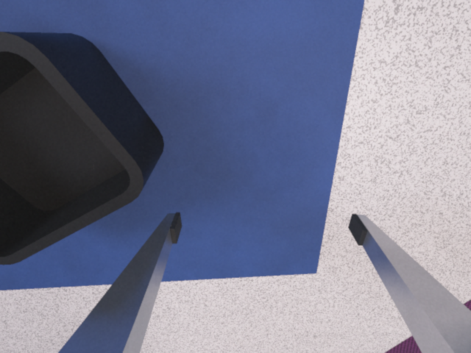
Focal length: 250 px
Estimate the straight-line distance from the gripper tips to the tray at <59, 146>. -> Approximately 13.5 centimeters.
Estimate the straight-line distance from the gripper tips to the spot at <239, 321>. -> Approximately 17.7 centimeters.
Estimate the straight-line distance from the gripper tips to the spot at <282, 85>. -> Approximately 7.8 centimeters.
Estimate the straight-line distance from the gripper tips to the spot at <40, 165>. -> Approximately 14.8 centimeters.
